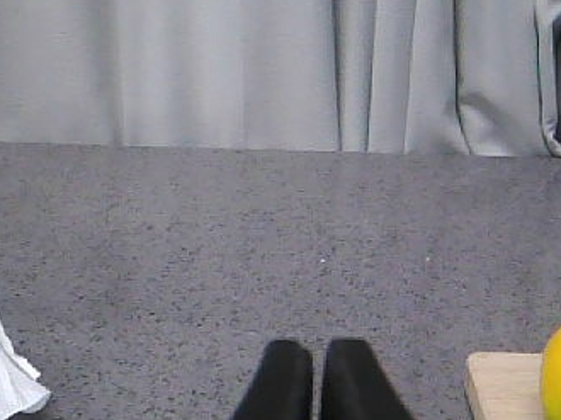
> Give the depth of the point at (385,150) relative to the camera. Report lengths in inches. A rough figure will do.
Estimated at 30 in.
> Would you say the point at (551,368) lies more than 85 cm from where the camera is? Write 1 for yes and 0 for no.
0
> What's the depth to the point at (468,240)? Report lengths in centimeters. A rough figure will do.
Maybe 60 cm.
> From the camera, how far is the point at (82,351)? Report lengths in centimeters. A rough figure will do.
It's about 48 cm away.
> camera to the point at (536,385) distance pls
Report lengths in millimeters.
About 420 mm.
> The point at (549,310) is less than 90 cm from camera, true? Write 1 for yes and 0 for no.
1
